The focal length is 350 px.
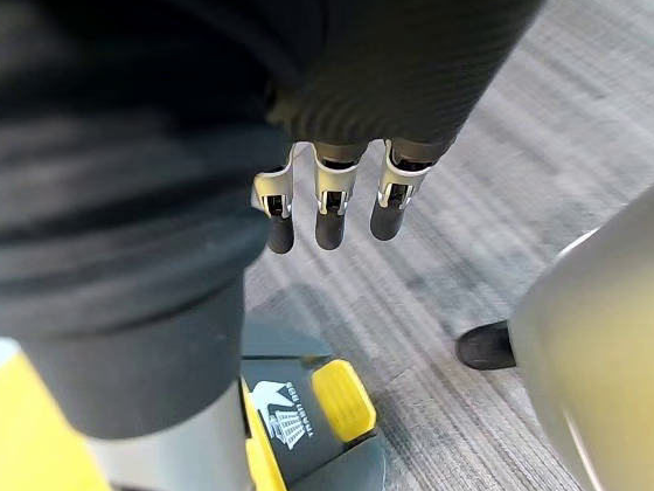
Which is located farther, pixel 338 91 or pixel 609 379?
pixel 609 379

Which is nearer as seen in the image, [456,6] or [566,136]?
[456,6]

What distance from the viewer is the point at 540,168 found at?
0.588 metres

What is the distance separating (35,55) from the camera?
3.6cm

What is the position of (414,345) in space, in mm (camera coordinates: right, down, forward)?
(142, 165, 582)

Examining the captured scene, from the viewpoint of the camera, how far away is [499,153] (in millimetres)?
615

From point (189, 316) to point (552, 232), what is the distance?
0.622 meters

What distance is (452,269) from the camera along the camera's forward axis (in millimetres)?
591

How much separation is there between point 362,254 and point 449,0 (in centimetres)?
60.2

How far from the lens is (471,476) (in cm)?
51.1

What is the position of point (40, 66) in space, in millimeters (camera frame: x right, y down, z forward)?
(-31, -19, 37)

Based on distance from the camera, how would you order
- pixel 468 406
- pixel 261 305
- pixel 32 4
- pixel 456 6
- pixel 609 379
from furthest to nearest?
pixel 261 305 → pixel 468 406 → pixel 609 379 → pixel 456 6 → pixel 32 4

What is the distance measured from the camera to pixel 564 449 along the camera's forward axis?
0.511 ft

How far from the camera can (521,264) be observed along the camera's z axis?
0.559 metres

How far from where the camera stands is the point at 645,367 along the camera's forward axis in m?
0.121

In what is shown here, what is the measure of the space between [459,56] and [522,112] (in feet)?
2.159

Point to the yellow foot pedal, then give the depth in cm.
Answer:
(343,400), 55.4 cm

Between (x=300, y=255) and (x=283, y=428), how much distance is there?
38.7 cm
